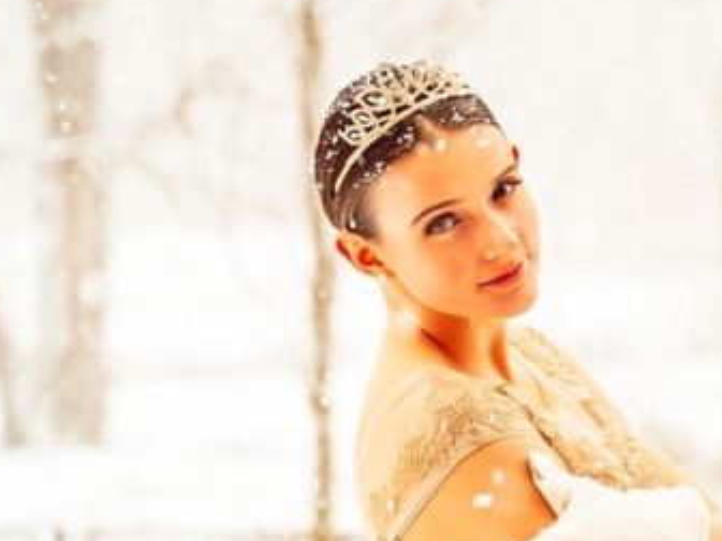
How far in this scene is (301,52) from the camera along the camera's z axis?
21.6ft

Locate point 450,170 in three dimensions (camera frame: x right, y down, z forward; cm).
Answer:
(9, -10, 193)

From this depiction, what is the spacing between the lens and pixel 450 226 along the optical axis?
6.36ft

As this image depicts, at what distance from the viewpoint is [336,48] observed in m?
8.80

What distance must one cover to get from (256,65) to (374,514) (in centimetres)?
878

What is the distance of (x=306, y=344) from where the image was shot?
436 inches

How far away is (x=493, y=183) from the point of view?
77.0 inches

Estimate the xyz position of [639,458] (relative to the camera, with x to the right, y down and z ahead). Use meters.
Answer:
(0.31, 0.21, 2.02)

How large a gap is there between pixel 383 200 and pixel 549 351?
34cm

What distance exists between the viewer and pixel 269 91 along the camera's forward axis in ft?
34.3

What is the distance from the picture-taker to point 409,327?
1.99m

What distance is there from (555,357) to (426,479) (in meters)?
0.45

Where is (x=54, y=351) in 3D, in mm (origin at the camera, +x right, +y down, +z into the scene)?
(-1832, 488, 11283)

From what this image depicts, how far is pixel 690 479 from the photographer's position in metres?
1.98

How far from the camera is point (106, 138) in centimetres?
1031
